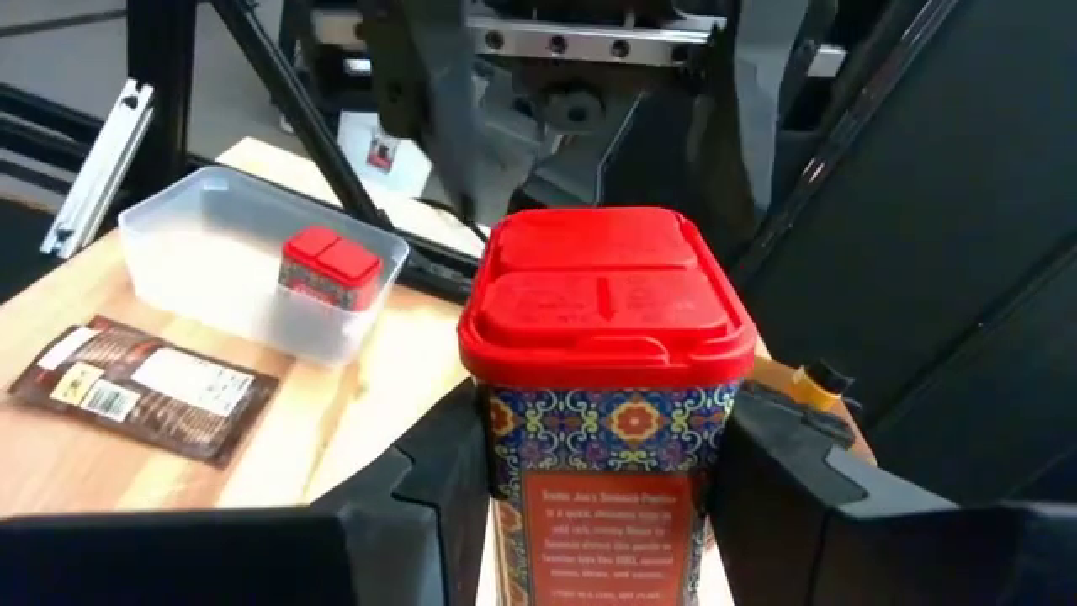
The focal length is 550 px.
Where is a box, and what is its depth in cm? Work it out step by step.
Position in the image: (608, 329)
Edge pixels: (487, 407), (731, 407)
Size in the image = 731 − 487 = 244 px
Physical size ≈ 3.8 cm
Depth = focal length × physical size ÷ size in the image = 550 × 3.8 ÷ 244 = 8.6 cm
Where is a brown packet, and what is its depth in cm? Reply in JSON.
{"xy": [110, 376], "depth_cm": 33.4}
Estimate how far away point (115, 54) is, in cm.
246.2
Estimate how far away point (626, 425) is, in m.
0.084
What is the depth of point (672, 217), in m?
0.108
